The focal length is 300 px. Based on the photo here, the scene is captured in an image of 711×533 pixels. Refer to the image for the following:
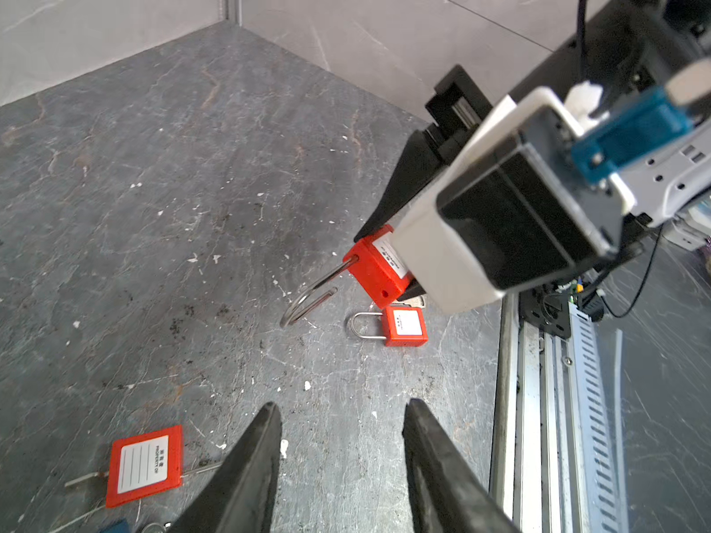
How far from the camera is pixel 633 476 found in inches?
13.66

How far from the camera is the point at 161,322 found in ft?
0.94

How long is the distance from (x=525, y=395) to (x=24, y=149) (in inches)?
25.81

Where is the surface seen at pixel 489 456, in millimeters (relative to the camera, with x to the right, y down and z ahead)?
(133, 178, 315)

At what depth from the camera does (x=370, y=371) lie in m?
0.32

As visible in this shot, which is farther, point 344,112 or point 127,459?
point 344,112

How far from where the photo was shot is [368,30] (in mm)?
620

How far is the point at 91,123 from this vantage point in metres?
0.38

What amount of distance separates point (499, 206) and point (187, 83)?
59.8 centimetres

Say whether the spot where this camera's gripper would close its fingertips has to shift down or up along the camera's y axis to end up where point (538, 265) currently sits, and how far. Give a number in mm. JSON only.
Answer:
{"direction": "up", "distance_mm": 47}

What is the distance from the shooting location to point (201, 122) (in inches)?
17.57

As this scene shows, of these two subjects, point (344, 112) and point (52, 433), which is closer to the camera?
point (52, 433)

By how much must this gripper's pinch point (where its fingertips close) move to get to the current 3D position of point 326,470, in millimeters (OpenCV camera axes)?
(-21, 119, 171)

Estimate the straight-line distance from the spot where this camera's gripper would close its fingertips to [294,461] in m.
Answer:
0.21

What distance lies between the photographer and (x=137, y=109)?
16.63 inches

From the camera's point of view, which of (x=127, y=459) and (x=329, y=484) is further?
(x=329, y=484)

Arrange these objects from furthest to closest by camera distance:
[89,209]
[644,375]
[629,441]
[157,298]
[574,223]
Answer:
[644,375] > [629,441] > [89,209] > [157,298] > [574,223]

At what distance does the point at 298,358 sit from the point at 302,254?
122 mm

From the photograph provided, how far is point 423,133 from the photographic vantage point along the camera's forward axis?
0.14 m

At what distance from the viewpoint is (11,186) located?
31.0 centimetres

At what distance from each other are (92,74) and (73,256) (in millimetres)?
327

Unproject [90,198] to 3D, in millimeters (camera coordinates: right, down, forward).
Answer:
(-308, -74, 329)

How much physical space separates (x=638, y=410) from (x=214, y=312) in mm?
521

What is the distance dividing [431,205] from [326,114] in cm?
54.6

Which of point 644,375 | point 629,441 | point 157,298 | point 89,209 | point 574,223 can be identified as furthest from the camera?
point 644,375

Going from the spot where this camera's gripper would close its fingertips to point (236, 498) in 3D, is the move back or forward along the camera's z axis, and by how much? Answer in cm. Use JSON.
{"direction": "back", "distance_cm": 3.5}

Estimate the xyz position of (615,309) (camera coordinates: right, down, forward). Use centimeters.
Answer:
(40.0, 6.2, 48.3)
